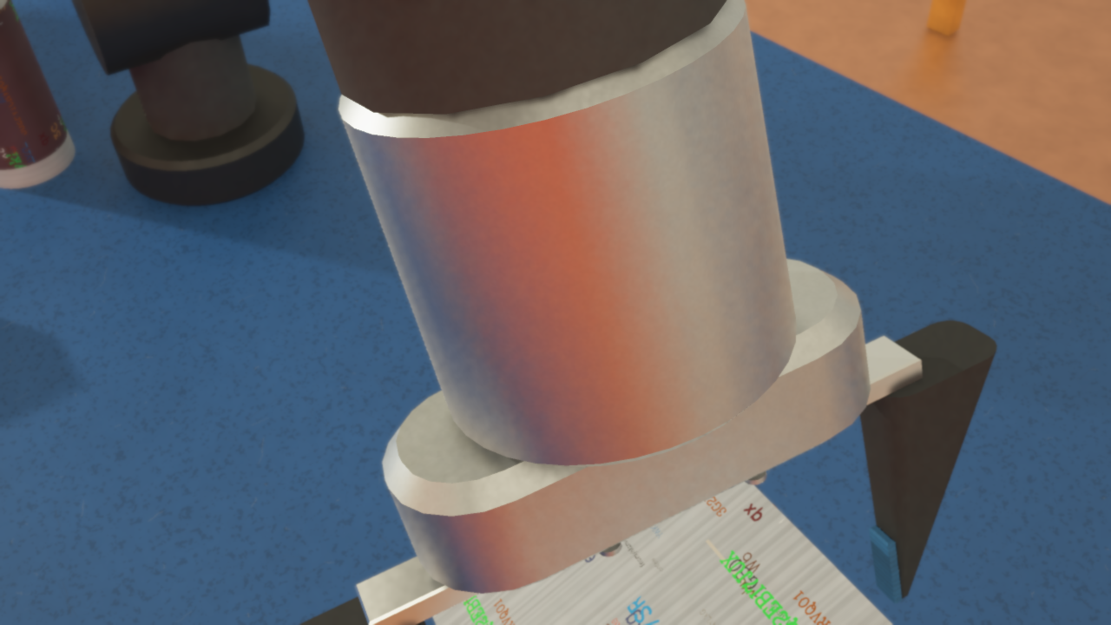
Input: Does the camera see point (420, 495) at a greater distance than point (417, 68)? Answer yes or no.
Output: yes
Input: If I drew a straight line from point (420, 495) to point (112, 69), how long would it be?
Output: The vector from point (420, 495) to point (112, 69) has a length of 0.502 metres.
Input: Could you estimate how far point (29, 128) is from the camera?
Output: As far as I can tell, point (29, 128) is 0.683 metres from the camera.
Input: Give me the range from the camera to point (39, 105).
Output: Point (39, 105) has a depth from the camera of 0.685 metres.
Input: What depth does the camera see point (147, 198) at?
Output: The range from the camera to point (147, 198) is 0.693 metres.
